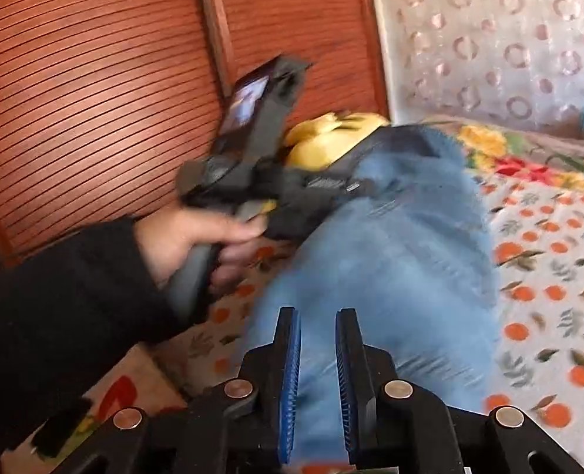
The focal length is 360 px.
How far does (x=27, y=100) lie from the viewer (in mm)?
533

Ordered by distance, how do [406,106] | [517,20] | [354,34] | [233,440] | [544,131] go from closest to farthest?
[233,440], [354,34], [517,20], [544,131], [406,106]

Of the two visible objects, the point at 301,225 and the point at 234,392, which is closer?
the point at 234,392

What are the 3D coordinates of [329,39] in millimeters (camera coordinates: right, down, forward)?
(111, -631, 1038)

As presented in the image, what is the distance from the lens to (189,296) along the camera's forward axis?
0.249 meters

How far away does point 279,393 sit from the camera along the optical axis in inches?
3.24

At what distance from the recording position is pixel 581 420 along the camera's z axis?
19.5 centimetres

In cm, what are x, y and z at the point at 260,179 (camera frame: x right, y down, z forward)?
(-2.2, -3.9, 24.6)

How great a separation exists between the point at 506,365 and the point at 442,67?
6.891 feet

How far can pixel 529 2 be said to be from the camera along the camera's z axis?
1295mm

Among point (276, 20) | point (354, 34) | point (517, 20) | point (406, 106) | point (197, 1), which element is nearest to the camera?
point (197, 1)

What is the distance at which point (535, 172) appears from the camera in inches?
38.68

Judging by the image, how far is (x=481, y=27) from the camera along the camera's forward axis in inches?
61.88

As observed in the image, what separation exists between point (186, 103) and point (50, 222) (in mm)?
416

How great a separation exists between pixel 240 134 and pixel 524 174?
3.524 ft

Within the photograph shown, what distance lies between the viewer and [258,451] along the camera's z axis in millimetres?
68

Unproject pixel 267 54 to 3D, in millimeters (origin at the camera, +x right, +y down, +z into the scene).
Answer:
(-73, -484, 884)

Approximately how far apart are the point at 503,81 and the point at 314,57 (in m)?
1.340

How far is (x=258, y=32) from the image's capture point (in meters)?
0.843

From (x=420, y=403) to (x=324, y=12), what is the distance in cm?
118.2

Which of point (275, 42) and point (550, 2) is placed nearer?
point (275, 42)

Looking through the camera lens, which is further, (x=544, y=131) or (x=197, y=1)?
(x=544, y=131)

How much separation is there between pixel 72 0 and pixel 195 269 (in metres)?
0.687
